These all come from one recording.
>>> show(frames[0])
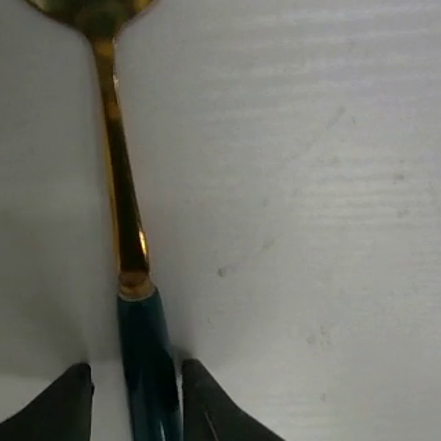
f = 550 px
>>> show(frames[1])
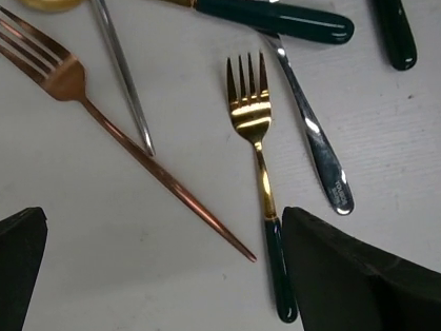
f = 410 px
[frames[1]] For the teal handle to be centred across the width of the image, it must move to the left.
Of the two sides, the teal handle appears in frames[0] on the left.
